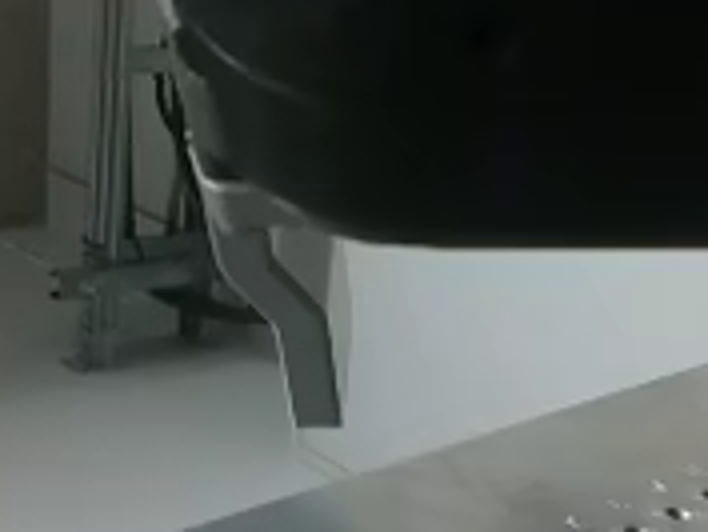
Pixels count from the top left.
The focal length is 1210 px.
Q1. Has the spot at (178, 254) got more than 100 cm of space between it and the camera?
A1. Yes.

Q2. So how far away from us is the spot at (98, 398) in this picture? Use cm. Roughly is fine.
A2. It's 189 cm away.

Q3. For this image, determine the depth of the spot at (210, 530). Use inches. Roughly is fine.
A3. I'd say 11 in.

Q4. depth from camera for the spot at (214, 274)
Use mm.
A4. About 2118 mm from the camera.

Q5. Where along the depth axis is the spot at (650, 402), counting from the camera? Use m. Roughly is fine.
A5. Depth: 0.40 m.

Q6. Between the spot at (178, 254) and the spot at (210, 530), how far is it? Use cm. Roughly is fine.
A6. ~179 cm

